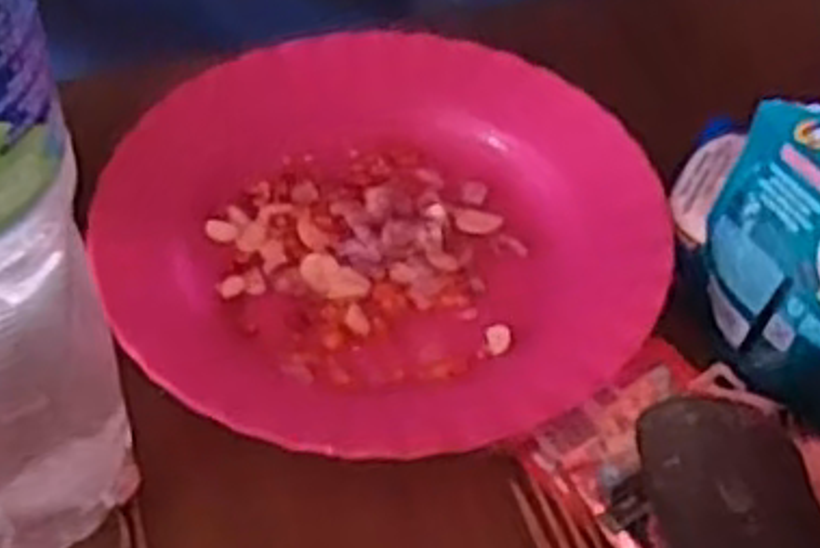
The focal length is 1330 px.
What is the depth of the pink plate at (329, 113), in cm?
52.4
